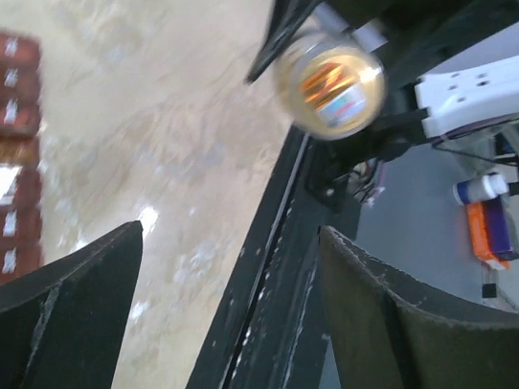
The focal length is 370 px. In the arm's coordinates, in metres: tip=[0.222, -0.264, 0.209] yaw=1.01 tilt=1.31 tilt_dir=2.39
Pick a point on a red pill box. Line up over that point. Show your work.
Red pill box: at (5, 46)
Where the gripper would land: (84, 281)
Error right in the image ≈ -0.096 m
Error up in the image ≈ 0.170 m
Image right, in the arm's axes = (cos(yaw), sin(yaw)) = (cos(1.01), sin(1.01)) = (0.532, 0.847)
Image up, in the arm's axes = (-sin(yaw), cos(yaw)) = (-0.847, 0.532)
Move = error right · image right + error up · image up = -0.096 · (0.532, 0.847) + 0.170 · (-0.847, 0.532) = (-0.195, 0.009) m
Goal = tip + move = (0.222, -0.264) + (-0.195, 0.009) = (0.027, -0.255) m
Length of the move = √((-0.195)² + 0.009²) = 0.195 m
Lined up already (within 0.02 m)? 0.195 ≥ 0.02, so no
